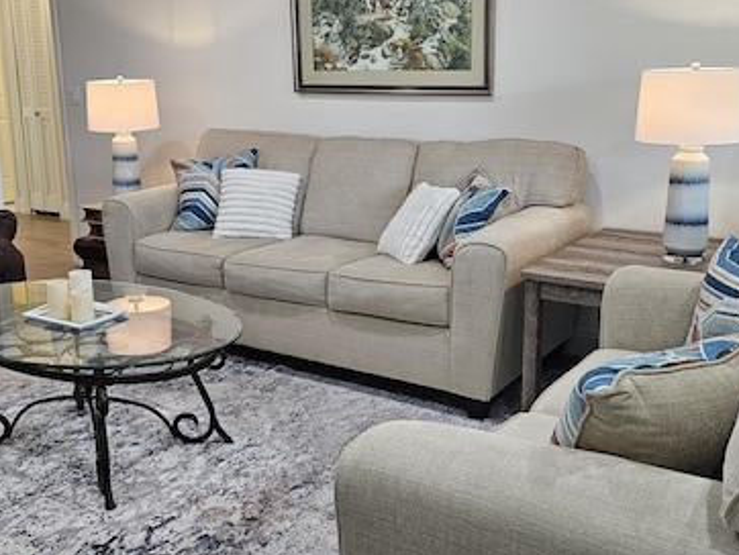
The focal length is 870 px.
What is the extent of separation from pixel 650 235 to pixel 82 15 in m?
3.60

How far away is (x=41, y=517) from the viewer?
8.37 ft

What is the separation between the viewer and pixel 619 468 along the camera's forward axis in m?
1.30

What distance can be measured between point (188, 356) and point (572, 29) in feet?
7.08

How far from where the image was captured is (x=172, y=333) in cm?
270

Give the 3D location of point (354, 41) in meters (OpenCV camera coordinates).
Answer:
(-0.07, -1.14, 4.19)

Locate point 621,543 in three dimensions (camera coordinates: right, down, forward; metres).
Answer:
(0.34, 0.36, 1.19)

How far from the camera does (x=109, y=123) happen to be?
4.44m

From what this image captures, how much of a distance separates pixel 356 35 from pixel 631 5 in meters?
1.33

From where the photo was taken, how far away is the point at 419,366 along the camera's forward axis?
3.27 m

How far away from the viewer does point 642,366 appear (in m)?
1.42

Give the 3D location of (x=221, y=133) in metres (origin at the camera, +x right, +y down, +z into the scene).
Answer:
(-0.78, -0.76, 4.54)

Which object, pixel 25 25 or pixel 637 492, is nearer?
pixel 637 492

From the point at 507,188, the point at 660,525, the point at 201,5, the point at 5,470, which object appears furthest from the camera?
the point at 201,5

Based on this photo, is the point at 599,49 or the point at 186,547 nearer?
the point at 186,547

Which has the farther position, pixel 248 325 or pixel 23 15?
pixel 23 15

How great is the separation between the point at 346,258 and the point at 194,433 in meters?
0.94

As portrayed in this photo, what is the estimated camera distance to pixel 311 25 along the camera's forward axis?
4.31 meters

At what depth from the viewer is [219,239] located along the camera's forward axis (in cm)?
390

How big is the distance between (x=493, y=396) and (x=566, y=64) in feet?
4.77

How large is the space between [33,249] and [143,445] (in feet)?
11.2

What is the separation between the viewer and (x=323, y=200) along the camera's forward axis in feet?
13.3

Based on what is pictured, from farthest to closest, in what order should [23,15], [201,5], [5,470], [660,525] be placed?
[23,15]
[201,5]
[5,470]
[660,525]
